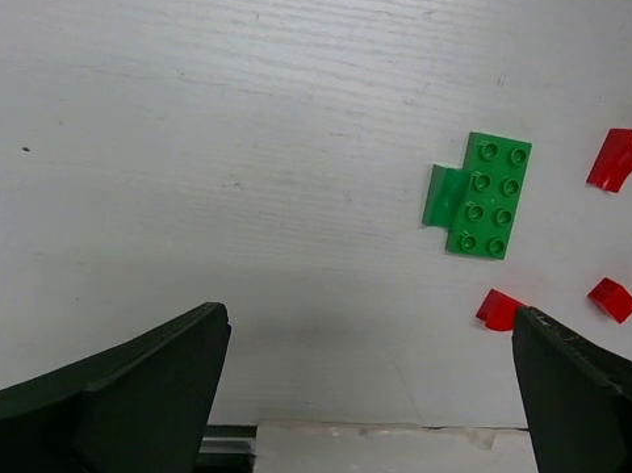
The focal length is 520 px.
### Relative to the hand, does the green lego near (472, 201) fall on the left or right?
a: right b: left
a

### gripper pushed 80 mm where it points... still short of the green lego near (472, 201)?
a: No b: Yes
b

